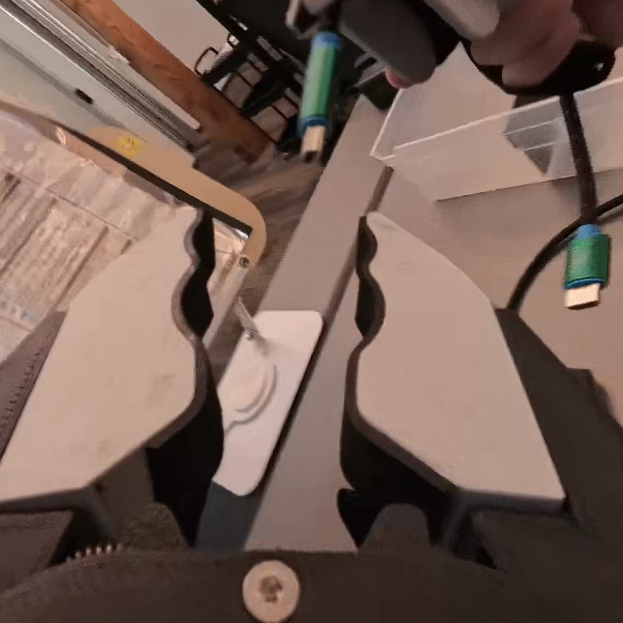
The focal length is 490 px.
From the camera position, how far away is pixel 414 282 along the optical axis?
10.0 cm

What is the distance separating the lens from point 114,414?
0.243 feet

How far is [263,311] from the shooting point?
71.5 centimetres

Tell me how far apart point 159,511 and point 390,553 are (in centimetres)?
2.8

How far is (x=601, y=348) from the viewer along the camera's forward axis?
362 millimetres

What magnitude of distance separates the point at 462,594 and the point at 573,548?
0.056 ft

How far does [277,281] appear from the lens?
73.6 centimetres

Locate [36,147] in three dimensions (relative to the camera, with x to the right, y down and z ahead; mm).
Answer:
(-279, -169, 467)

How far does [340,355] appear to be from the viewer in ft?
1.82

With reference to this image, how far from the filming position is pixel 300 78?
244.9 cm

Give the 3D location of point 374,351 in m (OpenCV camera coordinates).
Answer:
(0.010, 0.006, 0.085)

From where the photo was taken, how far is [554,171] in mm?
449

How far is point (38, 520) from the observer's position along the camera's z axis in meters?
0.06

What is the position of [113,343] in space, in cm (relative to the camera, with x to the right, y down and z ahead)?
(-3.4, 0.5, 8.5)
